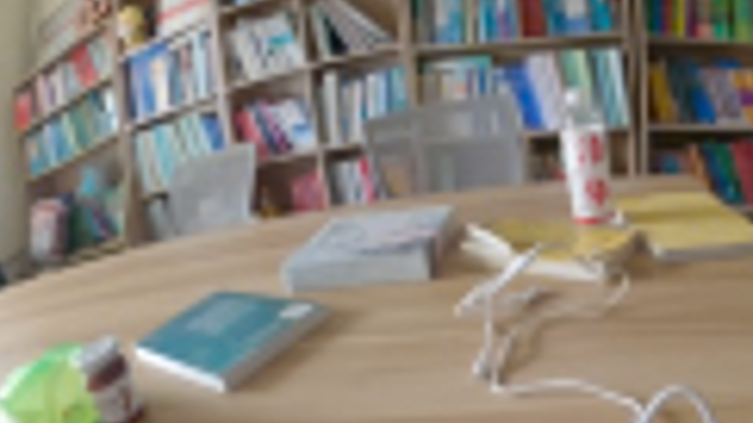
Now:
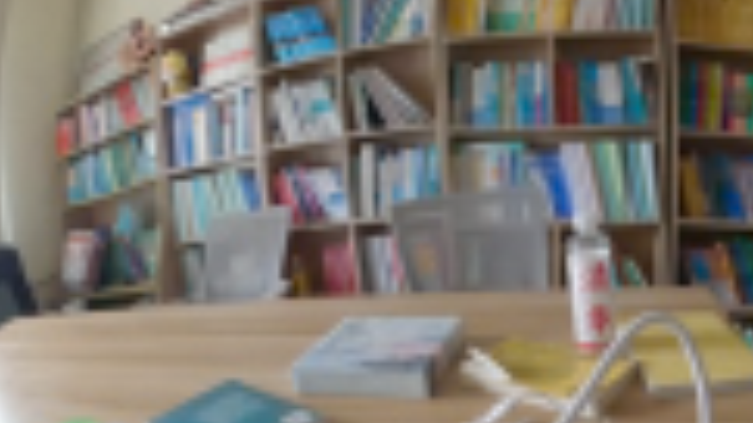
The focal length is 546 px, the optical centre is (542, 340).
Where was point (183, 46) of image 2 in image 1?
[139, 1]
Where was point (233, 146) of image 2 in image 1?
[194, 90]
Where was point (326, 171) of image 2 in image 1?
[290, 102]
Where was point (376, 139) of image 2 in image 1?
[339, 65]
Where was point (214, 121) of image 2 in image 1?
[173, 68]
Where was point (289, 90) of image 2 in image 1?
[248, 28]
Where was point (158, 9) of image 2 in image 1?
out of view
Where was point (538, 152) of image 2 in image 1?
[504, 65]
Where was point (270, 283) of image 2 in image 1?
[240, 218]
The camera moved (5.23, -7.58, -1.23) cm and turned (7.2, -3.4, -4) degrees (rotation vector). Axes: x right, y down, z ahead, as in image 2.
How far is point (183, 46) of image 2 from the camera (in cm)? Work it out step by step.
Same point in image 1: (139, 1)
Lens distortion: too large to triangulate
Depth by eye ≈ 190.1 cm
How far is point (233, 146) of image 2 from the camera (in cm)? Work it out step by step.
Same point in image 1: (194, 90)
Lens distortion: too large to triangulate
Depth by eye ≈ 199.2 cm
